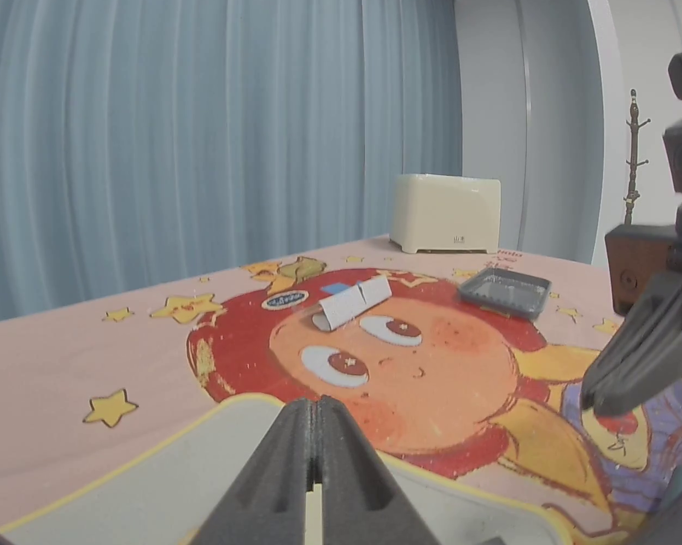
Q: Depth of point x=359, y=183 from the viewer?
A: The camera is 1432 millimeters from point x=359, y=183.
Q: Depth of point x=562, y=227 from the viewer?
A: The camera is 2152 millimeters from point x=562, y=227.
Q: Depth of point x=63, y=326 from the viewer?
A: The camera is 218 millimeters from point x=63, y=326.
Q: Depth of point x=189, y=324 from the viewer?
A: The camera is 263 millimeters from point x=189, y=324.
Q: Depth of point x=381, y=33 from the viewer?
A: The camera is 1297 millimeters from point x=381, y=33.
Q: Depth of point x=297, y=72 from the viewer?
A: The camera is 967 millimeters from point x=297, y=72.
